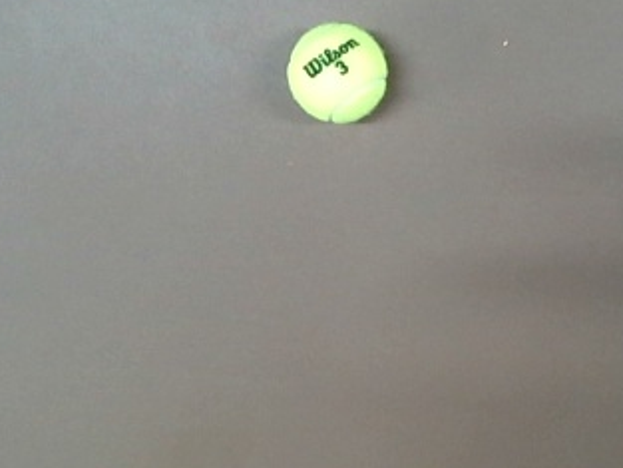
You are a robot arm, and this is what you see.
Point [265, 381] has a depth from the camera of 25.0in.
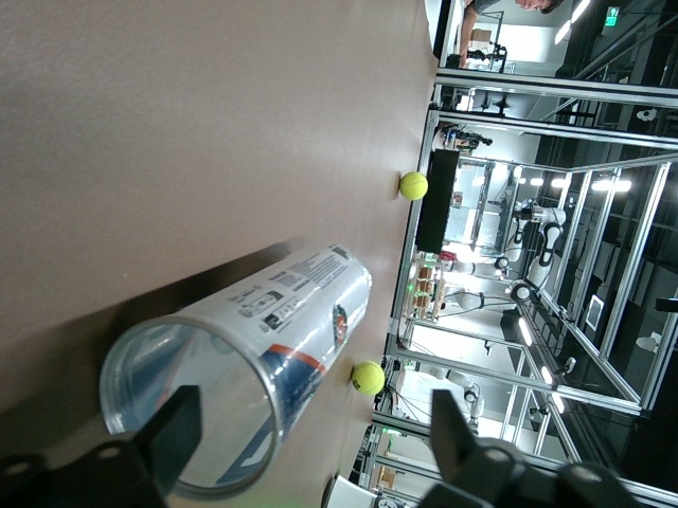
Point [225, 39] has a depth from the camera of 7.7in.
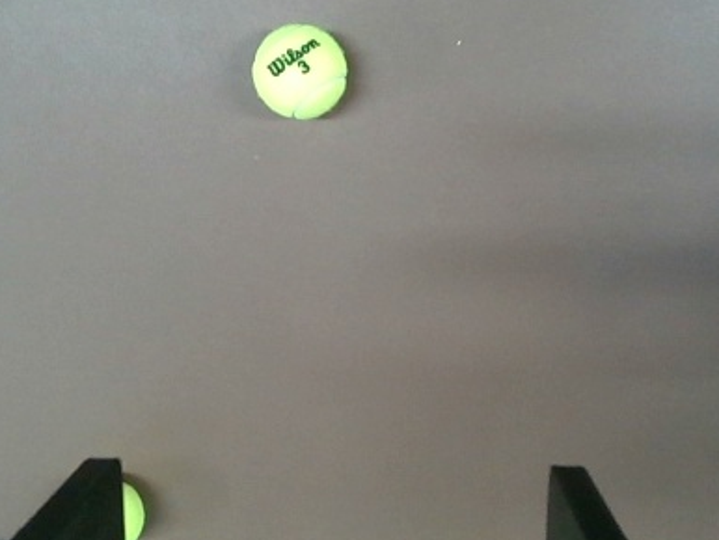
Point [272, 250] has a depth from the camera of 23.6in.
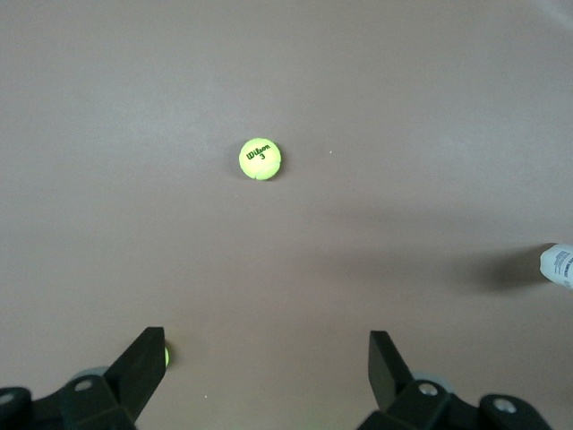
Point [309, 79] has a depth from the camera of 23.3in.
